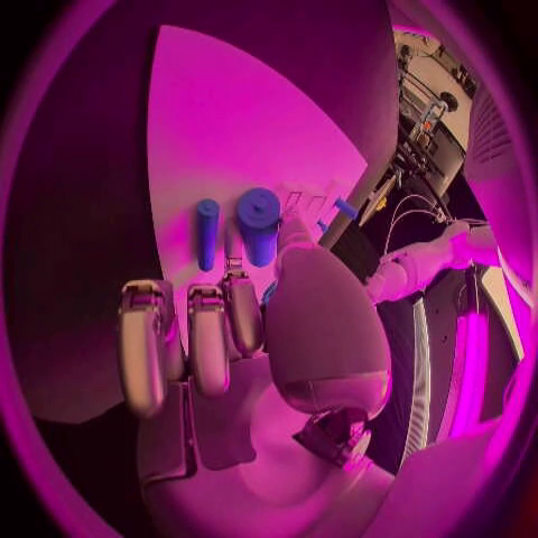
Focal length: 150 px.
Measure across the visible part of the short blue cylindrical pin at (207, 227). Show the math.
Physical span ≈ 5.1 cm
Edge pixels: (207, 198), (207, 270)
Span in the image = 270 - 198 = 72 px
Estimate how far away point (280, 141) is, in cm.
10.1
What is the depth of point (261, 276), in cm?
27.5
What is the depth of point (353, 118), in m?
0.130
